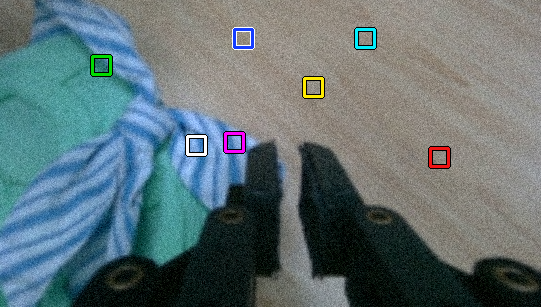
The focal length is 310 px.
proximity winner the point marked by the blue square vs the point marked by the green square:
point marked by the green square
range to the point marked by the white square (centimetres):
13.3
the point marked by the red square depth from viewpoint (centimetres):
16.1
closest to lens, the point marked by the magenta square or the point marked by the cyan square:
point marked by the magenta square
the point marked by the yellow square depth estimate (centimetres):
17.2
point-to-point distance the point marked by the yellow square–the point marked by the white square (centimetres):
7.6
